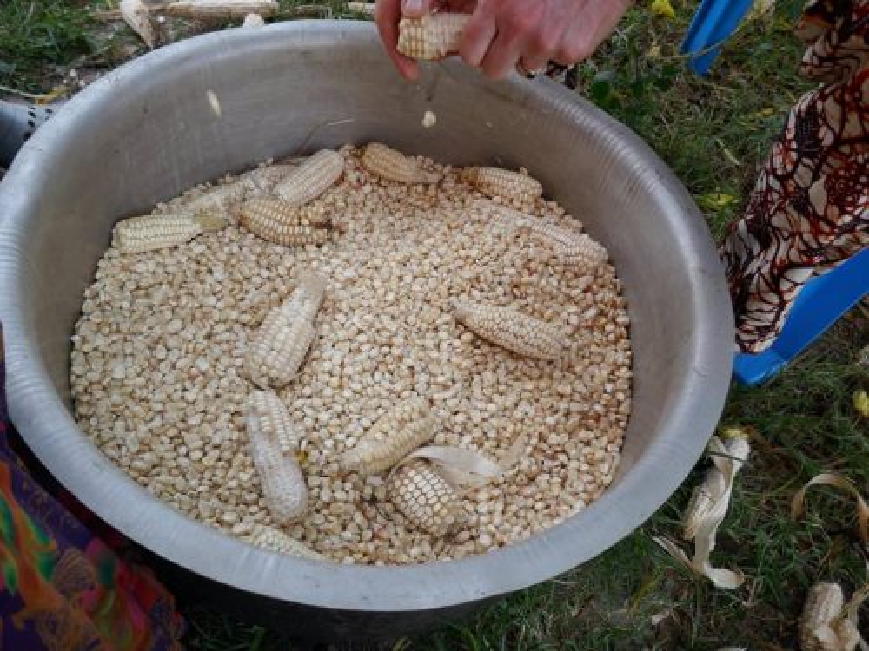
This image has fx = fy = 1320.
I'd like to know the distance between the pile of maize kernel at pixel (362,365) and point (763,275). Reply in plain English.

About 44 cm apart.

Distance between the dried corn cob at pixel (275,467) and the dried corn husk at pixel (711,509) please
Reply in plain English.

They're about 50 cm apart.

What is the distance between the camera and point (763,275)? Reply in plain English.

Somewhere near 141 cm.

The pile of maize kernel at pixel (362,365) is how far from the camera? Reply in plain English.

Looks like 140 cm.

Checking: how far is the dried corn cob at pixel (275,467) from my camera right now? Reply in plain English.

Depth: 129 cm.

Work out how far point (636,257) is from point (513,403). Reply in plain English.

approx 22 cm

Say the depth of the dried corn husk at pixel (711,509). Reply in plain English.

About 146 cm.

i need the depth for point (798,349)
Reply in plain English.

Looks like 161 cm.

